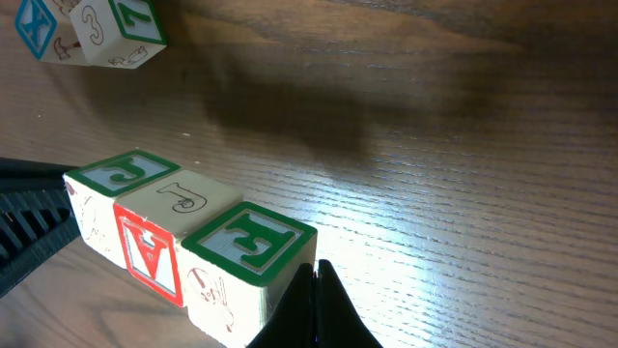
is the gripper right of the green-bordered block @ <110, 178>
yes

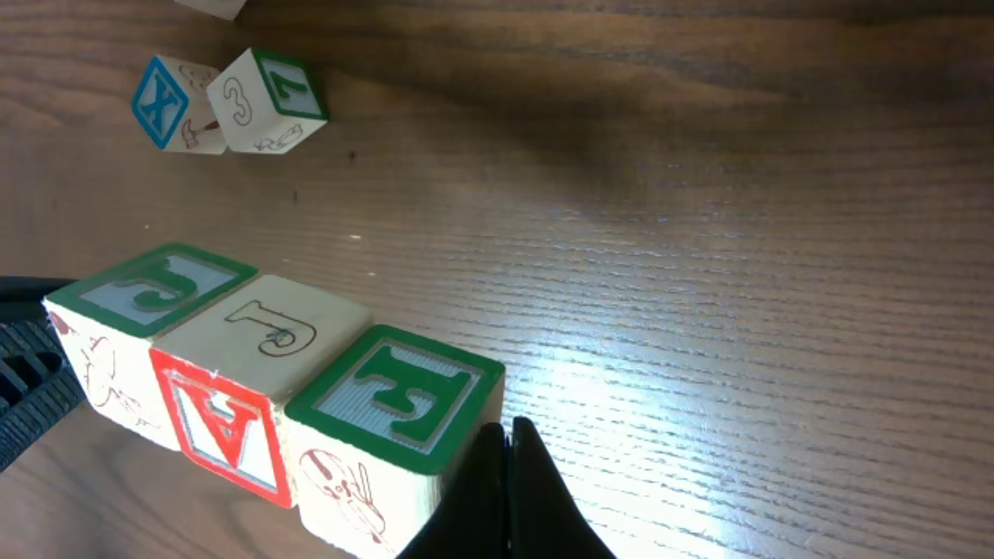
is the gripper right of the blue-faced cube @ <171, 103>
yes

